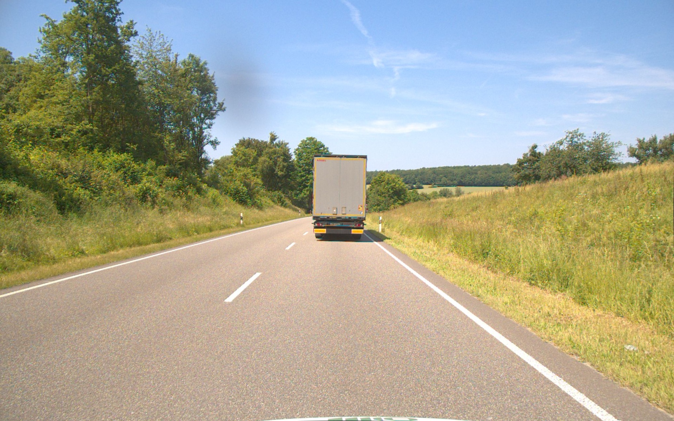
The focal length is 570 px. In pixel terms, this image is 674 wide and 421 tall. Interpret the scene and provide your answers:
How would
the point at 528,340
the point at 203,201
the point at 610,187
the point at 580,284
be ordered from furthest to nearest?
1. the point at 203,201
2. the point at 610,187
3. the point at 580,284
4. the point at 528,340

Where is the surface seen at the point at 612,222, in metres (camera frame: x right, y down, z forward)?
(7.86, 0.43, 16.52)

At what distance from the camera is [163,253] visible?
1815 cm

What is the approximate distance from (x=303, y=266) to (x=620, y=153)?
233 feet

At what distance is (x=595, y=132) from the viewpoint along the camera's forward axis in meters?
73.0

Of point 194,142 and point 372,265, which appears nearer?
point 372,265

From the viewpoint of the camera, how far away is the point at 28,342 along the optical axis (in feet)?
20.8

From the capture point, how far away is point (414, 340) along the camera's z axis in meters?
6.66

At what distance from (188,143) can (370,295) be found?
55.1m

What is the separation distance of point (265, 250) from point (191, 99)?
47.2 meters

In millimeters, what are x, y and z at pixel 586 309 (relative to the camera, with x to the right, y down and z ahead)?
(3917, 1572, 9090)

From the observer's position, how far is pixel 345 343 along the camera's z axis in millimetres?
6519

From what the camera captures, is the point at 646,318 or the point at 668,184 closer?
the point at 646,318

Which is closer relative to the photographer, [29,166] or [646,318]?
[646,318]

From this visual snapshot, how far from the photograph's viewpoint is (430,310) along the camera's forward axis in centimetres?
867

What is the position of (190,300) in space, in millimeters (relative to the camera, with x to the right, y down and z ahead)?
(-2499, 1461, 9301)

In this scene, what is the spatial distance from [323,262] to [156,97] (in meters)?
50.5

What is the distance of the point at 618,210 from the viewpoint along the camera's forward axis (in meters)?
17.8

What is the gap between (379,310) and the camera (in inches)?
338

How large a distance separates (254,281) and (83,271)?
4241mm

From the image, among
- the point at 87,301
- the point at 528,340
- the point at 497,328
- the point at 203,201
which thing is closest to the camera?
the point at 528,340

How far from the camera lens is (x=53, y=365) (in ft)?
17.9

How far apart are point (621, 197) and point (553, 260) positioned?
8.18 meters
